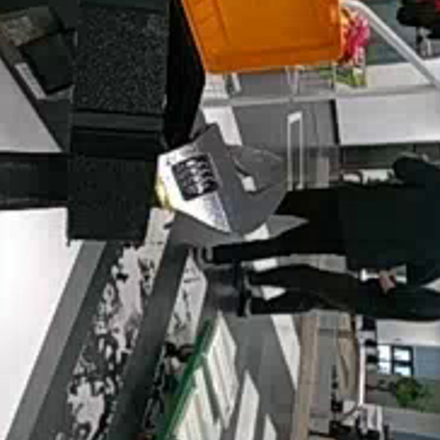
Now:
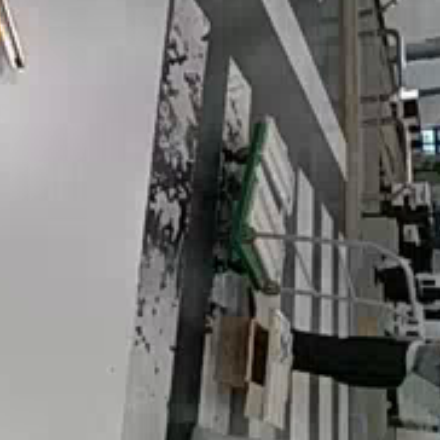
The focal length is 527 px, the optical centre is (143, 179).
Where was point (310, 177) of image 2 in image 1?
[257, 381]
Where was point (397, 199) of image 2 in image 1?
[348, 420]
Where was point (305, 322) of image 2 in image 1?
out of view
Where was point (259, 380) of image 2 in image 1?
out of view
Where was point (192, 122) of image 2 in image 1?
[137, 309]
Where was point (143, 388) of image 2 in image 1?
out of view
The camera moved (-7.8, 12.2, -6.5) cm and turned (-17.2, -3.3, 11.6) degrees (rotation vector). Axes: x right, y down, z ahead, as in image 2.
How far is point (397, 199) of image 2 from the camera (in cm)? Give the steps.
In image 1: (348, 420)
Lens distortion: small
Without the rotation = (348, 420) rotated by (17.2, 3.3, -11.6) degrees = (394, 206)
Parallax in y = 206 - 199 = 7 px, too small to triangulate
Depth ≈ 742.1 cm
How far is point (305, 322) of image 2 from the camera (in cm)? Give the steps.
In image 1: out of view, so can't triangulate
Depth ≈ 436.6 cm
